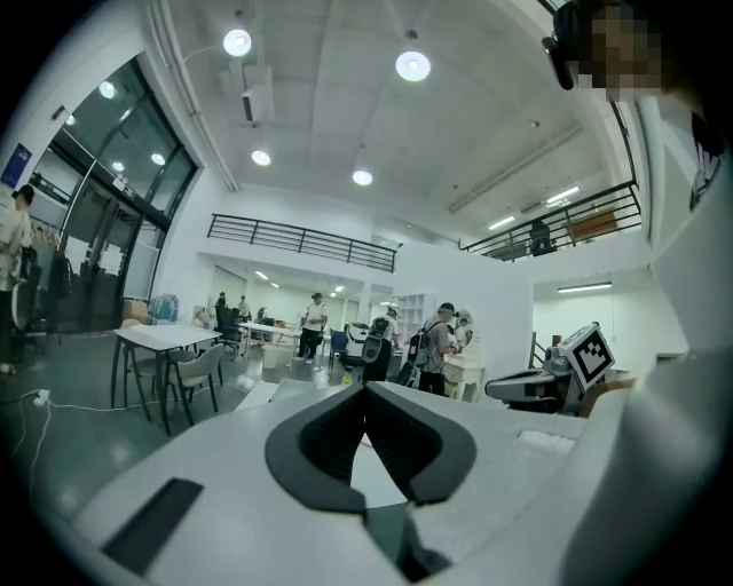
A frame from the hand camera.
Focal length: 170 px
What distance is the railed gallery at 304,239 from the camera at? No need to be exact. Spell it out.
seventeen feet
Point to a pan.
not in the image
